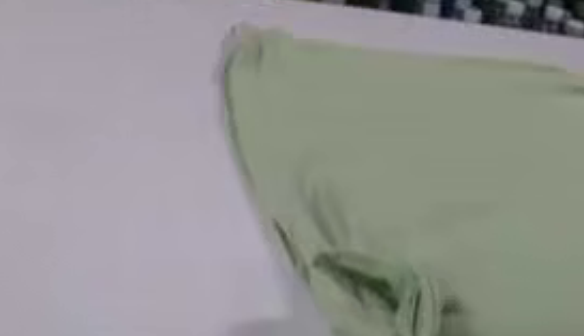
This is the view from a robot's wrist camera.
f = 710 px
(1) Report the depth difference of the spot at pixel (93, 73) with respect to the spot at pixel (63, 189).
Solution: 9.0 cm.
(2) From the camera's viewpoint, is the spot at pixel (281, 174) closer in than the spot at pixel (580, 101)?
Solution: Yes.
(3) Can you tell if the spot at pixel (58, 163) is more than 20 cm away from the camera?
Solution: Yes.
(4) Say how far the spot at pixel (93, 73) is from the spot at pixel (58, 163).
Solution: 8.9 cm.
